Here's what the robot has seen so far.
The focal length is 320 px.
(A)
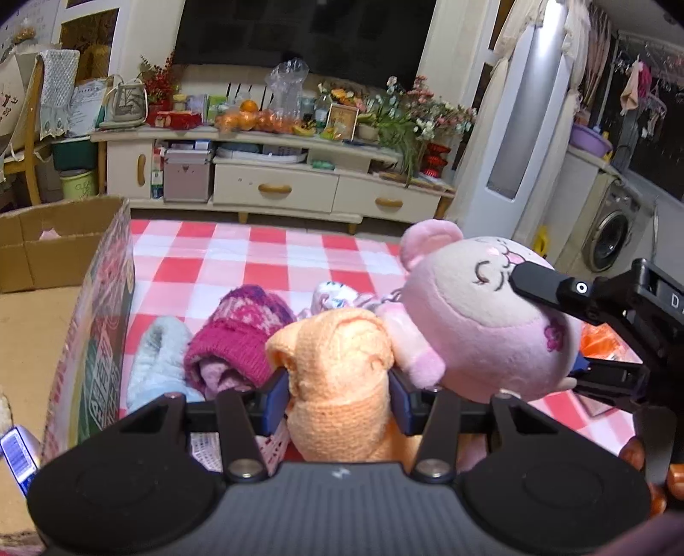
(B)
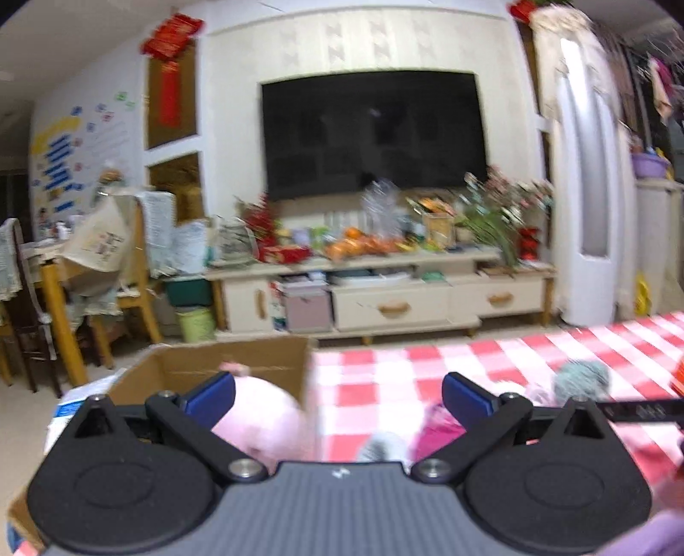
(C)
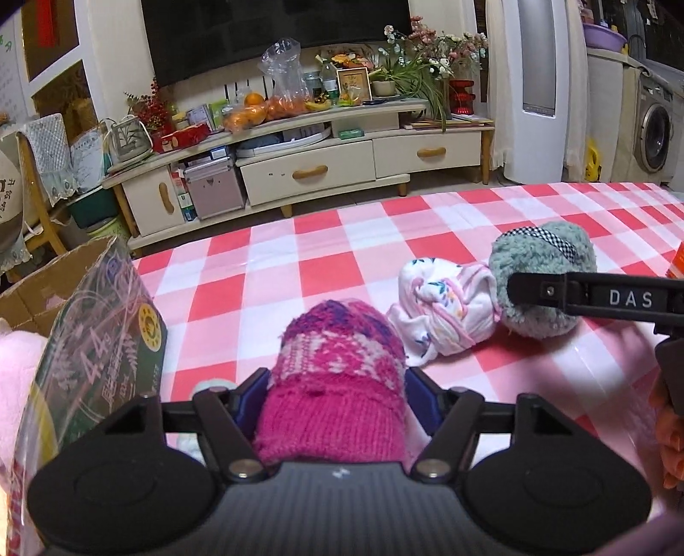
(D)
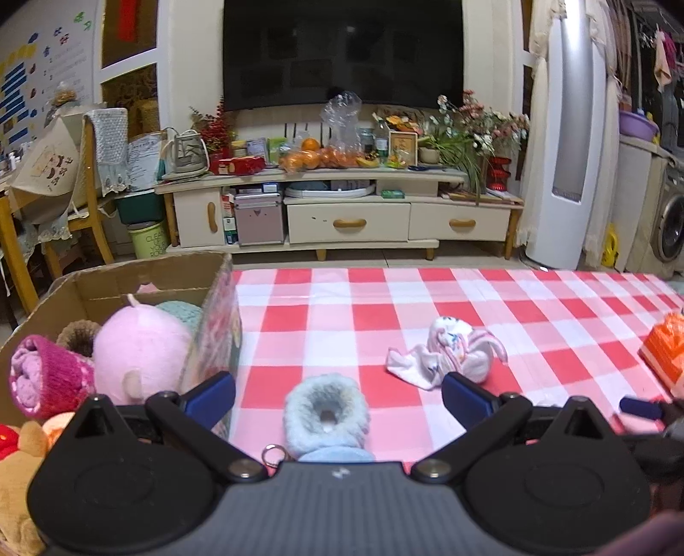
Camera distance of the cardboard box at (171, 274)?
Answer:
Approximately 26.6 cm.
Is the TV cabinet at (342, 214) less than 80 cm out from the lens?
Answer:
No.
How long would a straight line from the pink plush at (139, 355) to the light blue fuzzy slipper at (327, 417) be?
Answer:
Close to 13.1 cm.
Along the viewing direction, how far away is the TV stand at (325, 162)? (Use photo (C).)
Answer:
105.2 cm from the camera.
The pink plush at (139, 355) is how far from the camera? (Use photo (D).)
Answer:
13.8 cm.
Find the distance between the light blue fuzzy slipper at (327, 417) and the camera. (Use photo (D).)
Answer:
It's roughly 21.1 cm from the lens.
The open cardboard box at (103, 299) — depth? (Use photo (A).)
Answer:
The open cardboard box at (103, 299) sits about 15.9 cm away.
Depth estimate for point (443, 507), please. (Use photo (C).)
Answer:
I'd estimate 5.1 cm.
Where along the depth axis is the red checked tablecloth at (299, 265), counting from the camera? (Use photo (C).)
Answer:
26.7 cm.
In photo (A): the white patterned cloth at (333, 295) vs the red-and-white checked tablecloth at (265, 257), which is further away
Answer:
The red-and-white checked tablecloth is further away.
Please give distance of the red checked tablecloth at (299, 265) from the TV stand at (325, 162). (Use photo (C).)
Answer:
The distance is about 90.6 cm.
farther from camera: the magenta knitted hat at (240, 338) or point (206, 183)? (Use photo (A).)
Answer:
Point (206, 183), by depth.
